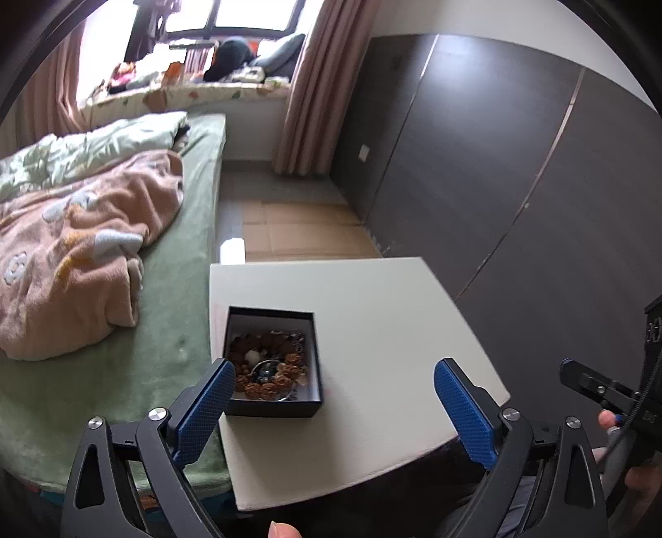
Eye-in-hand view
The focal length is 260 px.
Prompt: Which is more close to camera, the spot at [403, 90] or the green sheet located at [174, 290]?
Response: It's the green sheet located at [174, 290].

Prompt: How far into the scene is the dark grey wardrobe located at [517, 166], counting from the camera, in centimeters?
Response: Around 57.1 cm.

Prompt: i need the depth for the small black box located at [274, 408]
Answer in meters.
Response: Looks like 0.235 m.

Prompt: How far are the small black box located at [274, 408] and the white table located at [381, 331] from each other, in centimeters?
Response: I'd say 21.6 cm.

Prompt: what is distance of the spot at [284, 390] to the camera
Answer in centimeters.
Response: 25.4 cm or so.

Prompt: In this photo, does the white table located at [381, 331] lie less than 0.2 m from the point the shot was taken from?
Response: nope

